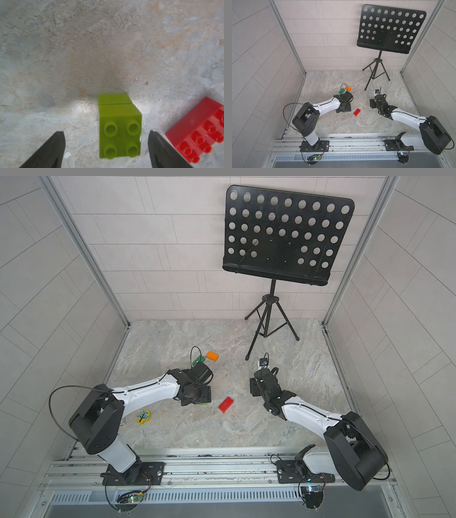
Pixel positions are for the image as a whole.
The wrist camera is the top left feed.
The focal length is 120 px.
The separation between the fingertips and the long red studded plastic brick near (201, 131) measures 10.2 cm.
